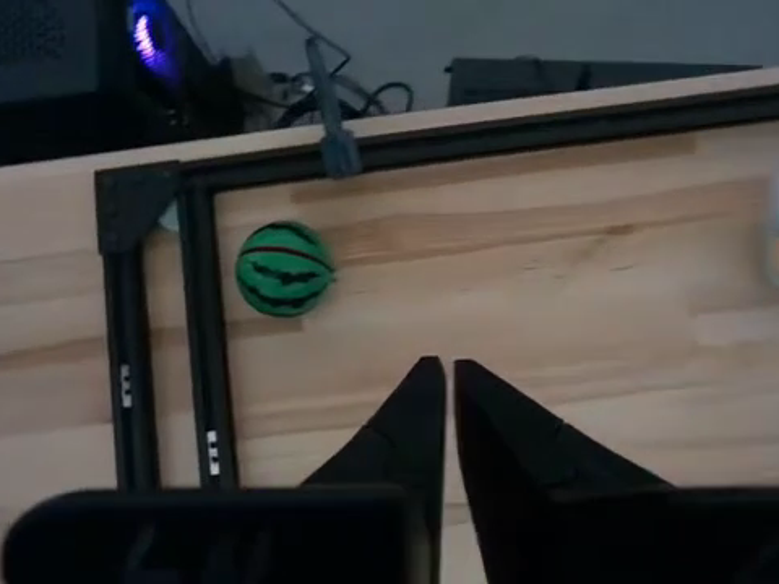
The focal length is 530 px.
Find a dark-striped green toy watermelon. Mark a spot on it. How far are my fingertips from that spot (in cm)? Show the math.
Where the fingertips would meet: pixel (451, 389), depth ≈ 11.0 cm
Dark-striped green toy watermelon: pixel (286, 268), depth ≈ 31.8 cm
Forward = object depth − fingertip depth = 31.8 − 11.0 = 20.8 cm
Right of the fingertips ≈ -8.0 cm
Down from the fingertips ≈ -3.7 cm
Distance = √(forward² + right² + down²) = √(20.8² + (-8.0)² + (-3.7)²) = 22.6 cm
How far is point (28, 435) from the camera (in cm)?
36.5
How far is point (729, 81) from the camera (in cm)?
37.5
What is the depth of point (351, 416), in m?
0.363
